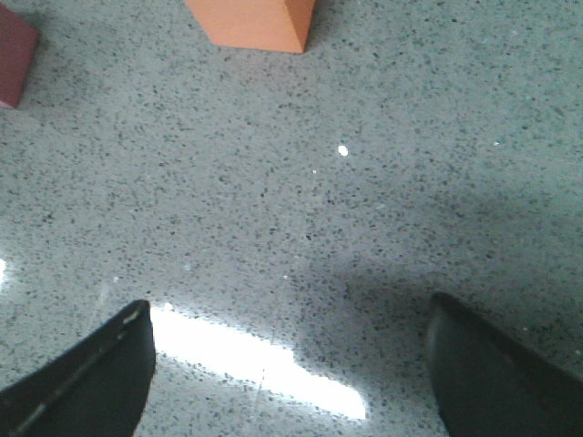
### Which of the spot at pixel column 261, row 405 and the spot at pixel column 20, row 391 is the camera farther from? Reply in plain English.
The spot at pixel column 261, row 405, by depth.

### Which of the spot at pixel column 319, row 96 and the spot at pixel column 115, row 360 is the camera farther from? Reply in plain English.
The spot at pixel column 319, row 96, by depth.

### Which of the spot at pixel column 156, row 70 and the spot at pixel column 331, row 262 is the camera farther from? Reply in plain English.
The spot at pixel column 156, row 70, by depth.

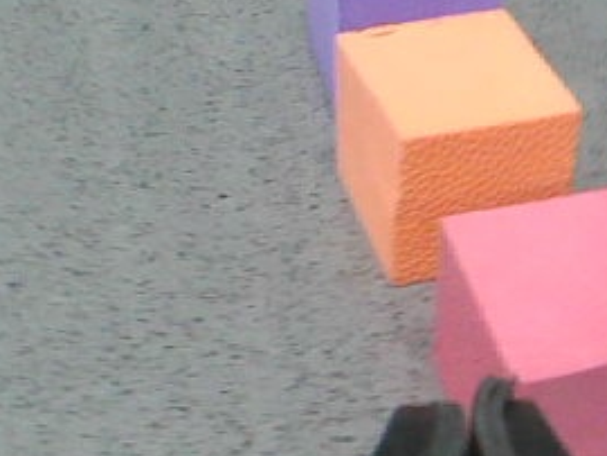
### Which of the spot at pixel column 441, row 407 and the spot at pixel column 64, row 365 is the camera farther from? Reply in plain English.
The spot at pixel column 64, row 365, by depth.

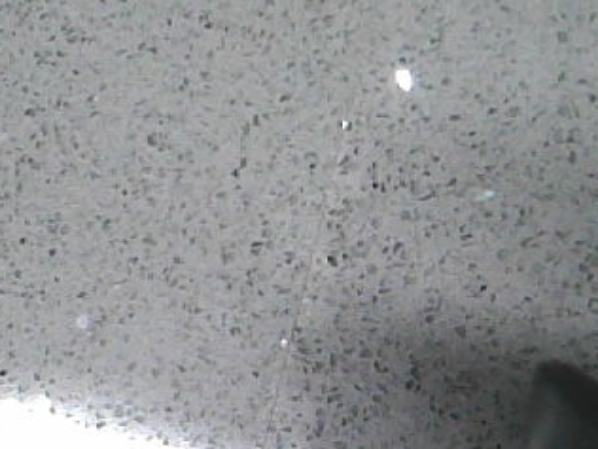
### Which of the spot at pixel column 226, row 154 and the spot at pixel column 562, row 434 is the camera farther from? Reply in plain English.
The spot at pixel column 226, row 154, by depth.

